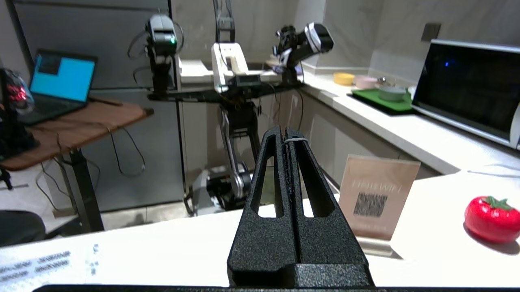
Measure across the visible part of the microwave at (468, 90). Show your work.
Physical size ≈ 27.8 cm
Endpoints: (465, 130), (473, 43)
Size in the image = √((473 - 465)² + (130 - 43)²) = 87 px
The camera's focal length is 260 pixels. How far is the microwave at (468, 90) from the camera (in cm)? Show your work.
Distance from the camera = focal length × physical size / size in the image = 260 × 27.8 / 87 = 83.1 cm
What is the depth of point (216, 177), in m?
1.627
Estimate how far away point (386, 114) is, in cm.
104.7
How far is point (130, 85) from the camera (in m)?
1.405
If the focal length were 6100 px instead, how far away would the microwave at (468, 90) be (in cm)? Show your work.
Distance from the camera = focal length × physical size / size in the image = 6100 × 27.8 / 87 = 1949.2 cm
